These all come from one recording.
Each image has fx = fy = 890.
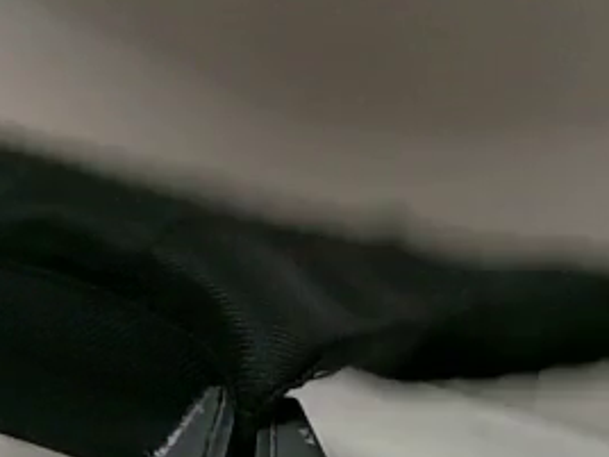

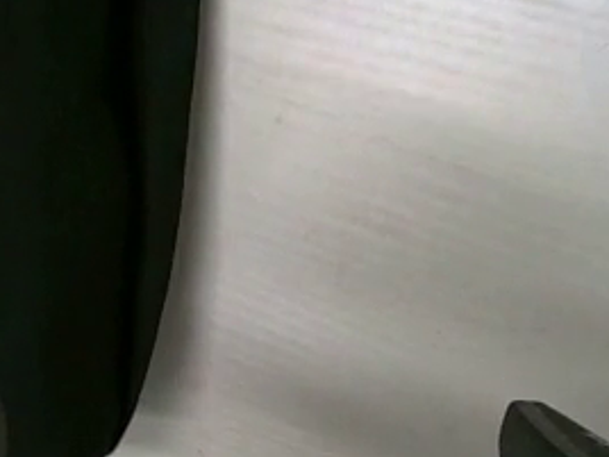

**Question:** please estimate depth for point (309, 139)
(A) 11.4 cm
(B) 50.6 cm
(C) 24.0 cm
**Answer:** C

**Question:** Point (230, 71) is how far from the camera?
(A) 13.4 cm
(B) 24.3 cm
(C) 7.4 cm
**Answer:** B

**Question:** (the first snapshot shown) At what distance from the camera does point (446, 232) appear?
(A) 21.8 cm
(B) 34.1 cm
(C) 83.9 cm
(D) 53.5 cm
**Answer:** D

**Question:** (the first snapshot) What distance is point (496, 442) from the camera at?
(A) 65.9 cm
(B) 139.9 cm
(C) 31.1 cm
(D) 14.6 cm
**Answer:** A

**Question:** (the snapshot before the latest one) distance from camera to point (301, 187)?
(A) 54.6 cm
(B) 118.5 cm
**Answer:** A

